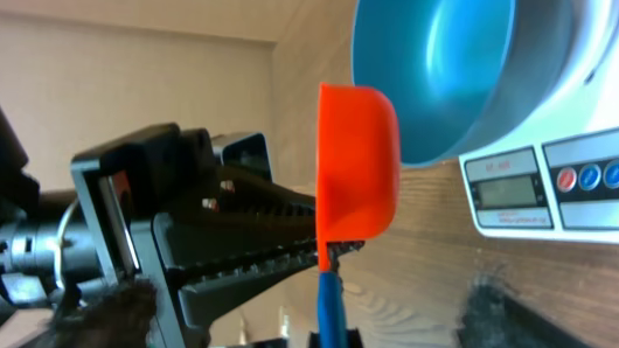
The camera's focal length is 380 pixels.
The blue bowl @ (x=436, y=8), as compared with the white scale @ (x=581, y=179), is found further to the left in the image.
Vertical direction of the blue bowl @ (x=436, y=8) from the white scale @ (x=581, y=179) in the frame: up
